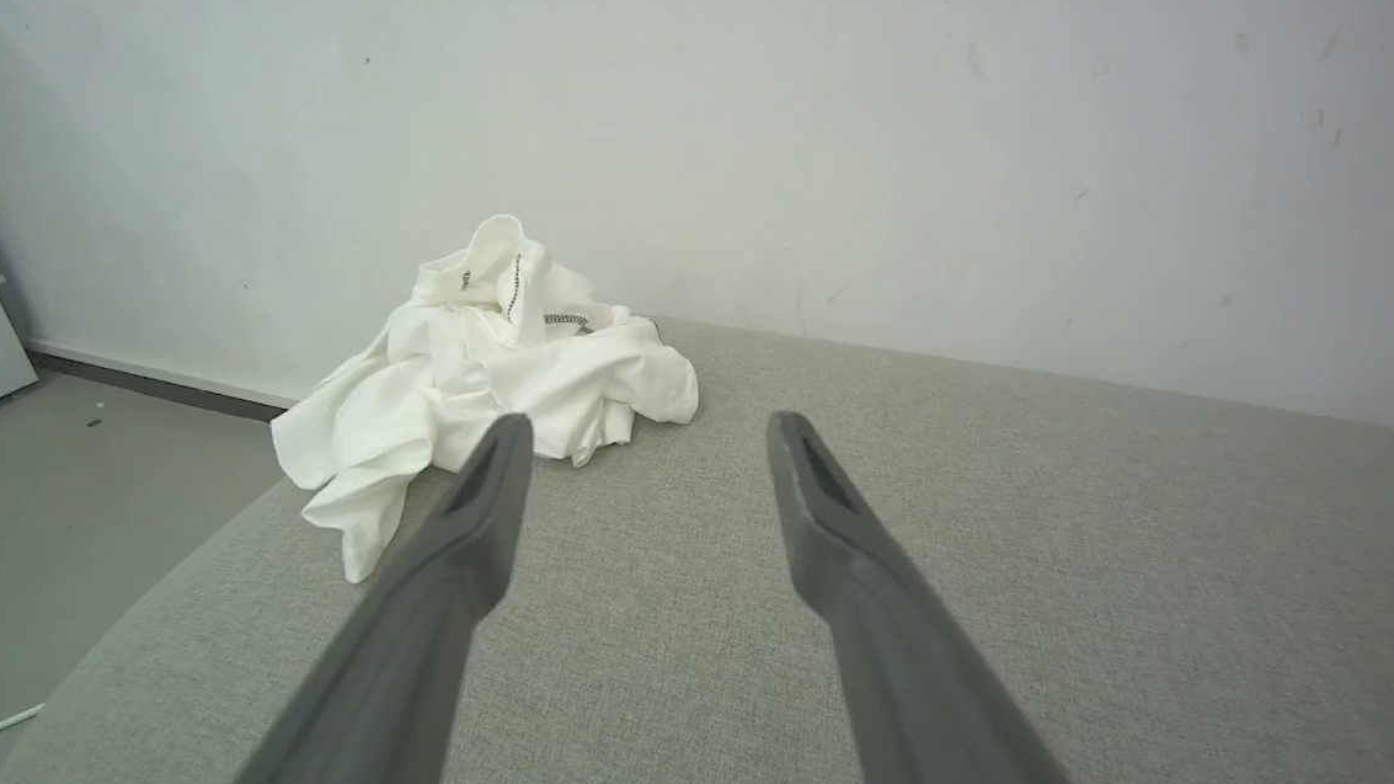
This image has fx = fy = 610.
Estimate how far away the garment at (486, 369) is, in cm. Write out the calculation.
Real size ≈ 23.8 cm
Opposite edges: (283, 469), (619, 305)
Size in pixels = √((619 − 283)² + (469 − 305)²) = 374 px
Depth = focal length × real size / size in pixels = 610 × 23.8 / 374 = 38.8 cm
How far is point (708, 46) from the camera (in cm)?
57.2
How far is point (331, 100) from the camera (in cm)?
72.0
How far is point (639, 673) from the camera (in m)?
0.243
